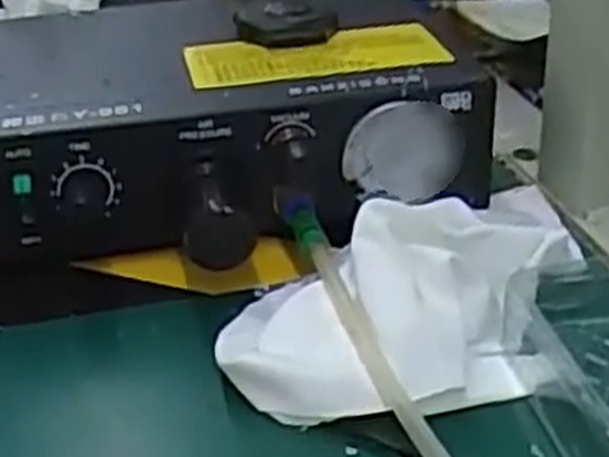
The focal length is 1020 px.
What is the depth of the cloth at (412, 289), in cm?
34.2
